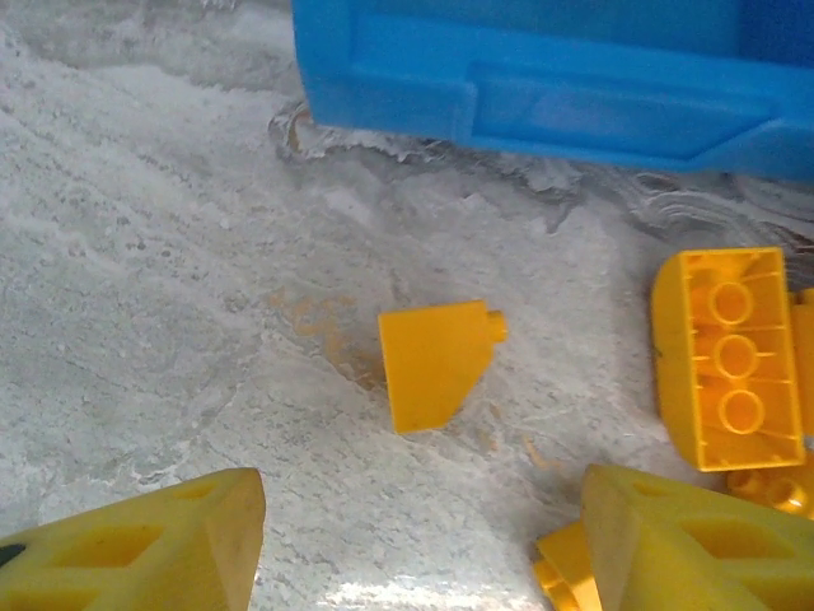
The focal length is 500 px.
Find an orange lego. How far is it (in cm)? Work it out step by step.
Location: (721, 317)
Edge pixels: (714, 251), (735, 469)
Span in pixels = √((735 - 714)² + (469 - 251)²) = 219 px
Real span ≈ 6.4 cm
Depth = focal length · real span / span in pixels = 500 · 6.4 / 219 = 14.6 cm
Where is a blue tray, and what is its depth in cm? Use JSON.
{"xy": [645, 83], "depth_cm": 11.4}
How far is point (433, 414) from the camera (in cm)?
13.0
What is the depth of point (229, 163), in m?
0.16
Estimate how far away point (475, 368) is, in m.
0.13
